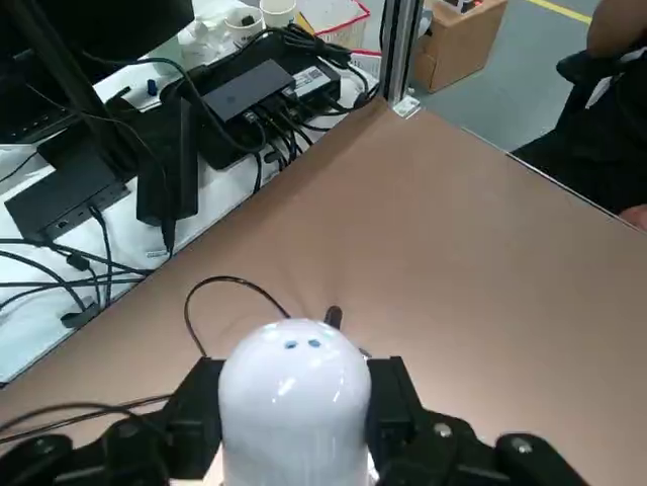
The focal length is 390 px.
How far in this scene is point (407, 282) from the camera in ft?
1.676

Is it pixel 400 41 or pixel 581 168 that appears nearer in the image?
pixel 400 41

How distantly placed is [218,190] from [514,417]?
1.626 ft

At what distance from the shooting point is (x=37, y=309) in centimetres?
51.0

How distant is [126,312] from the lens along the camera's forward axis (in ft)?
1.640

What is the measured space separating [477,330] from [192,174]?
17.17 inches

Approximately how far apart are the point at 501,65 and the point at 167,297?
2043mm

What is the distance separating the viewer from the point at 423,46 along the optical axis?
1694mm

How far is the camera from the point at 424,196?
579 mm

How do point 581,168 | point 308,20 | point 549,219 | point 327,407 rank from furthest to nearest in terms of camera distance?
point 308,20, point 581,168, point 549,219, point 327,407

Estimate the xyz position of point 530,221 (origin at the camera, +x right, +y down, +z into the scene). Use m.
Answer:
(0.290, -0.037, 0.554)

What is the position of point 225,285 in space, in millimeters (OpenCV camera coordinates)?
(-133, 50, 516)

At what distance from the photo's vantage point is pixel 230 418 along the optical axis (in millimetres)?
112

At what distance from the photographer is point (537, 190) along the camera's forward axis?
58.0 centimetres

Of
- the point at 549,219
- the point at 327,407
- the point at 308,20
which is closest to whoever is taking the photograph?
the point at 327,407

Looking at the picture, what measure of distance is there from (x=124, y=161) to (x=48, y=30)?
20.2cm

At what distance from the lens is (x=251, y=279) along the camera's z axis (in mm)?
519

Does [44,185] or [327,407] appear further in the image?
[44,185]

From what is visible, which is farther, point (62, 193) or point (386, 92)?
point (386, 92)

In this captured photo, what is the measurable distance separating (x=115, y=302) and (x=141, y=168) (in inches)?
7.68

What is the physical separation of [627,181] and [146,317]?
0.909 metres

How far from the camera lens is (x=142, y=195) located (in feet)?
1.808

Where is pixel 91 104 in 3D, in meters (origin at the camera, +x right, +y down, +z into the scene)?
(-0.315, -0.191, 0.519)
